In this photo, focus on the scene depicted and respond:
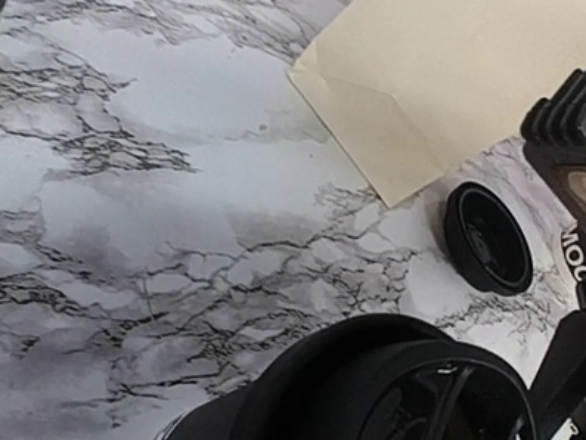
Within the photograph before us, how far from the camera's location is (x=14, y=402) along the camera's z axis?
143 mm

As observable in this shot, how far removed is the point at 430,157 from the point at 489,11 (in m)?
0.09

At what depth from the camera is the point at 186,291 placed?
197 mm

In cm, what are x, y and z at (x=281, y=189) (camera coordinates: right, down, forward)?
(-0.6, -1.5, 24.6)

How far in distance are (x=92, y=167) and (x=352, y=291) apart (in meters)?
0.14

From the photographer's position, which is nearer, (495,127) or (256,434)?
(256,434)

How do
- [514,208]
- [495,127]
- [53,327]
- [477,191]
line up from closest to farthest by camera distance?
[53,327]
[495,127]
[477,191]
[514,208]

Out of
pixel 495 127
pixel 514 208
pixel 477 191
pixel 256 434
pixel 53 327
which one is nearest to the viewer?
pixel 256 434

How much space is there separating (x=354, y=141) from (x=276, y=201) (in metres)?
0.08

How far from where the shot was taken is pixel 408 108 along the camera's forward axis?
0.898 feet

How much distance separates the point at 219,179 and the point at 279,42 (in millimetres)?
113

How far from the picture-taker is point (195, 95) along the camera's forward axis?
23.9cm

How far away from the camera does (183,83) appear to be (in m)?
0.24

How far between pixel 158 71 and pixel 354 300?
14.9 cm

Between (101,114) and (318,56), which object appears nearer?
(101,114)

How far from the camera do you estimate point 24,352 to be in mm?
152

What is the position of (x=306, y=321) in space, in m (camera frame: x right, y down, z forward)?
(0.006, 0.046, 0.223)

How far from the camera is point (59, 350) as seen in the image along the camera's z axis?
0.524 feet

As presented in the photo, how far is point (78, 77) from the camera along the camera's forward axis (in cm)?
20.6

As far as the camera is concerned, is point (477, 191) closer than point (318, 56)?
No

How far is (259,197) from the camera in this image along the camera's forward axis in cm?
23.6

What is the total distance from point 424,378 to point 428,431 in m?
0.01

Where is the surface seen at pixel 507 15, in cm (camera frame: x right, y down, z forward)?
(10.3, -10.2, 21.5)
